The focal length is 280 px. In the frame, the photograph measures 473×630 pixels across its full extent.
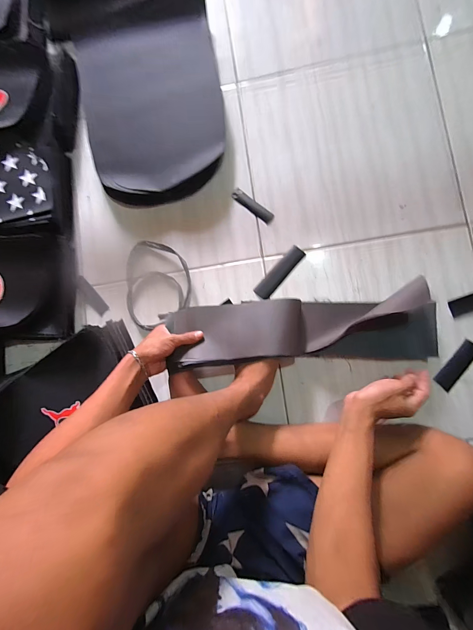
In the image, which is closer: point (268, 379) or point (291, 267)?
point (268, 379)

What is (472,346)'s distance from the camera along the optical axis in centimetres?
52.3

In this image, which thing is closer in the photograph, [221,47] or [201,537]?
[201,537]

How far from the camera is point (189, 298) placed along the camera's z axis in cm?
58.2

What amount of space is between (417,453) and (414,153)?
559mm

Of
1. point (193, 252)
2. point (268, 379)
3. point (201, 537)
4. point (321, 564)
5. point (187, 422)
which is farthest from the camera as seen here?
point (193, 252)

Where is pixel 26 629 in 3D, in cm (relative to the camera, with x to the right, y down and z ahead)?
(-8.1, 12.1, 11.1)

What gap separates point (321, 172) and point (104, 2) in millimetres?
606

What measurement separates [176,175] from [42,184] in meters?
0.28

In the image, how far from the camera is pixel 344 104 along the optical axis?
1.942ft

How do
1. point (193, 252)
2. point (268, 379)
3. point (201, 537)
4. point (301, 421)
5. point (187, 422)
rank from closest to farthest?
point (187, 422) → point (201, 537) → point (268, 379) → point (301, 421) → point (193, 252)

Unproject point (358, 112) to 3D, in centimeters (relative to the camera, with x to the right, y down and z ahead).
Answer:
(25.3, -42.0, 58.7)

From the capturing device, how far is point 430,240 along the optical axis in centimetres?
54.6

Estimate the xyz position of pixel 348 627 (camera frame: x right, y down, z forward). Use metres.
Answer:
(0.099, 0.277, 0.251)

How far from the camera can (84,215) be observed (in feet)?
2.11

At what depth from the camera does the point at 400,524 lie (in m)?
0.39

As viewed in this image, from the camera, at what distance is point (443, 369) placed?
20.43 inches

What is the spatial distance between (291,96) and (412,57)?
0.825 ft

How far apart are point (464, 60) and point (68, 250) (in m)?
0.90

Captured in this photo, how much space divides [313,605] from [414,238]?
0.58m

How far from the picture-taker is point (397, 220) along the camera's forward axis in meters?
0.56

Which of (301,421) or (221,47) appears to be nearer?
(301,421)

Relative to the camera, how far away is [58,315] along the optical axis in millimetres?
602
